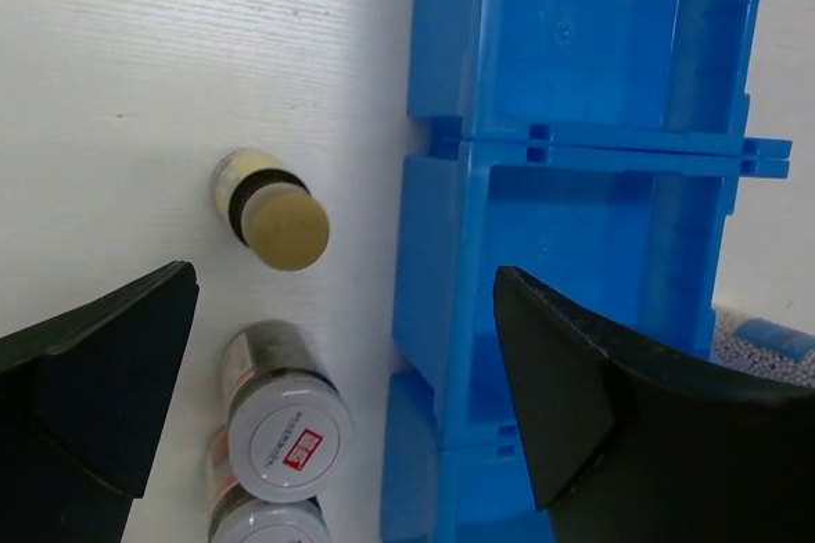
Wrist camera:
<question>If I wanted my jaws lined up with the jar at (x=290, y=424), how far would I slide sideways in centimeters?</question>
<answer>About 2.8 centimeters left, I think.</answer>
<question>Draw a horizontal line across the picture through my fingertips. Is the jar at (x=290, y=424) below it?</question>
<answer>Yes.</answer>
